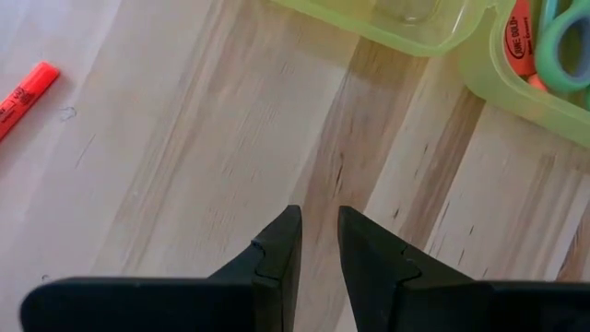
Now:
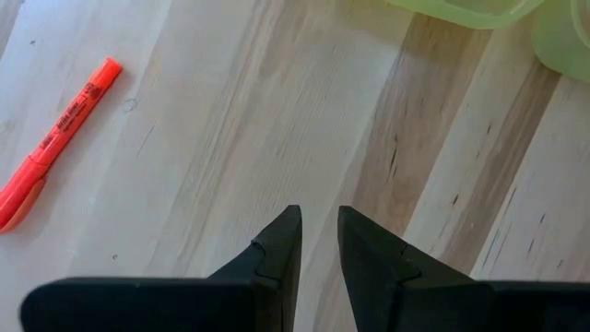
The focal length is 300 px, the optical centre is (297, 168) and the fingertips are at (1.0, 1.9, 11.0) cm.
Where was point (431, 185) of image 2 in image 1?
[374, 200]
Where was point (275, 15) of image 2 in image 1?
[226, 30]
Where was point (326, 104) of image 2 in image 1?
[276, 121]
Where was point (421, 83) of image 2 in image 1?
[366, 103]
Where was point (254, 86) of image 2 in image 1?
[204, 100]
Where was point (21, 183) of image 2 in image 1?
out of view
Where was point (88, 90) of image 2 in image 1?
[17, 96]
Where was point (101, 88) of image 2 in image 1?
[34, 93]
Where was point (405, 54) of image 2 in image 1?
[351, 75]
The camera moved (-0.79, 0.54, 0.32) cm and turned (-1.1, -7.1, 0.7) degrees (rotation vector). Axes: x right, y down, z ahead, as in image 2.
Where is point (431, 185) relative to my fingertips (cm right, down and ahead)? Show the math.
Match in image 1: (374, 200)
Lens distortion: small
Corrected for the turn = (374, 200) rotated by (1.1, 7.1, -0.7) degrees = (415, 194)
Disparity in x = 415 - 431 = -16 px
Pixels from centre = 415 - 297 = 118 px
Depth = (focal length * move right - pixels from centre * move ahead) / disparity = (300 * (-0.79) - 118 * 0.32) / (-16) = (-237 - 37.76) / (-16) = -274.76 / (-16) = 17.2 cm
Right of the camera = (x - centre x) * depth / focal length = (431 - 297) * 17.2 / 300 = 7.7 cm
Down from the camera = (y - centre y) * depth / focal length = (185 - 168) * 17.2 / 300 = 1.0 cm
From the fingertips = (right, down, depth) - fingertips = (7.7, 1.0, 17.2) - (1.0, 1.9, 11.0) = (6.7, -0.9, 6.2) cm
Between the fingers? no
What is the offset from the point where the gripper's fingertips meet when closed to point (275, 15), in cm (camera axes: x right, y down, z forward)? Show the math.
Match in image 1: (226, 30)
Lens distortion: small
Corrected for the turn = (226, 30) rotated by (1.1, 7.1, -0.7) degrees = (262, 27)
Disparity in x = 262 - 275 = -13 px
Pixels from centre = 262 - 297 = -35 px
Depth = (focal length * move right - pixels from centre * move ahead) / disparity = (300 * (-0.79) - (-35) * 0.32) / (-13) = (-237 - (-11.2)) / (-13) = -225.8 / (-13) = 17.4 cm
Right of the camera = (x - centre x) * depth / focal length = (275 - 297) * 17.4 / 300 = -1.3 cm
Down from the camera = (y - centre y) * depth / focal length = (15 - 168) * 17.4 / 300 = -8.9 cm
From the fingertips = (right, down, depth) - fingertips = (-1.3, -8.9, 17.4) - (1.0, 1.9, 11.0) = (-2.3, -10.8, 6.4) cm
Between the fingers? no
